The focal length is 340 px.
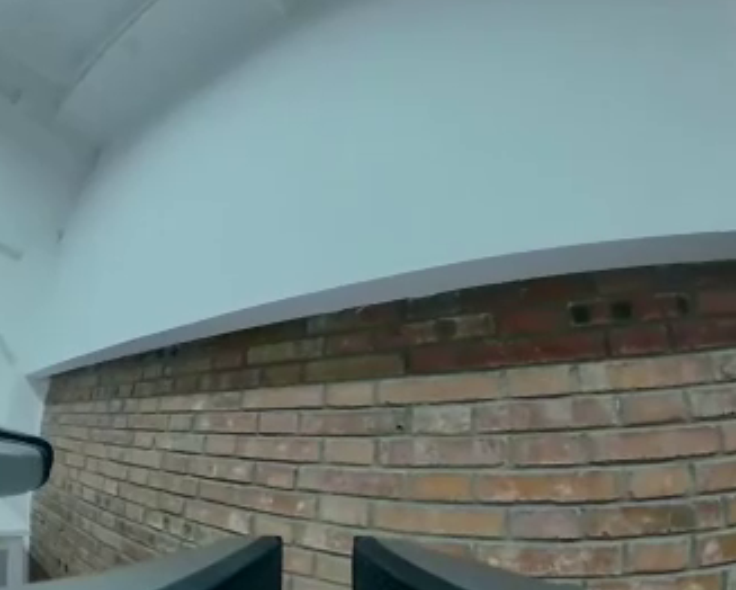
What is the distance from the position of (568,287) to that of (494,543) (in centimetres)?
46.4

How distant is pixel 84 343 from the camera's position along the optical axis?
99.4 cm

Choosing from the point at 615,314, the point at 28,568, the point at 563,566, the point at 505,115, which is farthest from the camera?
the point at 28,568

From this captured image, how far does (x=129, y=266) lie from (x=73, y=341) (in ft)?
1.42

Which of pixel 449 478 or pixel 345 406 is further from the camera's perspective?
pixel 345 406

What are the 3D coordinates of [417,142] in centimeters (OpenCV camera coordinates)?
(10.3, -31.1, 70.1)

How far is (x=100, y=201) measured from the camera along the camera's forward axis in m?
1.53

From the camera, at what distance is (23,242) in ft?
4.85

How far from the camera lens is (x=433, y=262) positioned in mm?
564

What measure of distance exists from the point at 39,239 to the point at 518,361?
2.50 m

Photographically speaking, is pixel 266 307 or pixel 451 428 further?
pixel 266 307

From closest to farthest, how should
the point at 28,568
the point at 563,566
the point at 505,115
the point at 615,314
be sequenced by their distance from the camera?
1. the point at 563,566
2. the point at 615,314
3. the point at 505,115
4. the point at 28,568

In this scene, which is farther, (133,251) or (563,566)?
(133,251)

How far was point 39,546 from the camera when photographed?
889 mm

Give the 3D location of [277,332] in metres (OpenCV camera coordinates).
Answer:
(-0.219, 0.087, 0.812)

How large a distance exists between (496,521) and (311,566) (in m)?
0.36

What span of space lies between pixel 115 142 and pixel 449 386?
8.381ft

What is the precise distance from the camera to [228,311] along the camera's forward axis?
709 mm

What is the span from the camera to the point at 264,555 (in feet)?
0.26

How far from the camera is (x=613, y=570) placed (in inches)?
14.11

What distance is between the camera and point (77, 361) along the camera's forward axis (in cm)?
102.7

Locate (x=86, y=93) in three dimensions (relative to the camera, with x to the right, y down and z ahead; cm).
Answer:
(-167.9, -138.2, 166.2)

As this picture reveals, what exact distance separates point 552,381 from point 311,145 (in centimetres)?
74.7
